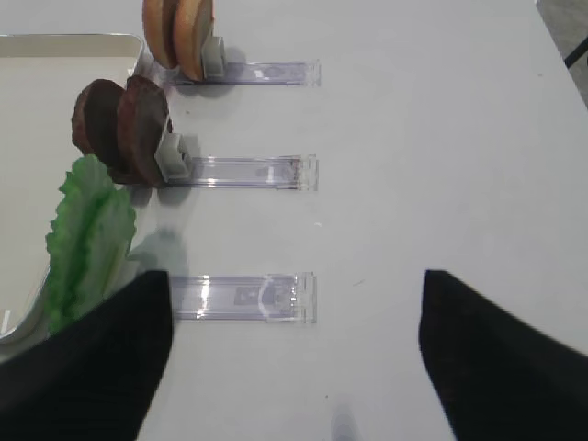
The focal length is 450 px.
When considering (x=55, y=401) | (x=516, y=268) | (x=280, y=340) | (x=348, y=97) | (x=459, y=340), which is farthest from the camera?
(x=348, y=97)

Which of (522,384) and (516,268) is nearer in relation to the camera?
(522,384)

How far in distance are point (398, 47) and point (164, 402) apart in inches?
17.45

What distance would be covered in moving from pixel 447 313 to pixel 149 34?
1.397 feet

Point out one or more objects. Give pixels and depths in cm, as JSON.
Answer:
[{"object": "lettuce", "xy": [88, 243], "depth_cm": 26.4}]

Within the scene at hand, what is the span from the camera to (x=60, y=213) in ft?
0.805

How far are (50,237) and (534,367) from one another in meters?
0.238

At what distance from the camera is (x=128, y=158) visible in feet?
1.140

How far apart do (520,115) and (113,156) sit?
0.389 metres

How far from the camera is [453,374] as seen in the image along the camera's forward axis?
0.101 meters

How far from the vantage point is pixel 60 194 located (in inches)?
16.19

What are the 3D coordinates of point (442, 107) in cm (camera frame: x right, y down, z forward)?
(15.1, -10.3, 46.7)

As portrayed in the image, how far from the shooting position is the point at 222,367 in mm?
315

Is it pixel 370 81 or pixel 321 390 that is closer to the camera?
pixel 321 390

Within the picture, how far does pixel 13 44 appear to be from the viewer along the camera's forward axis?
1.734 feet

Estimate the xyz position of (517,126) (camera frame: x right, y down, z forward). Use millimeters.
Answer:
(218, -79, 446)

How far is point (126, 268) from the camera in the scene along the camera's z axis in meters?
0.315

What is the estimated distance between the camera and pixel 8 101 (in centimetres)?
49.1
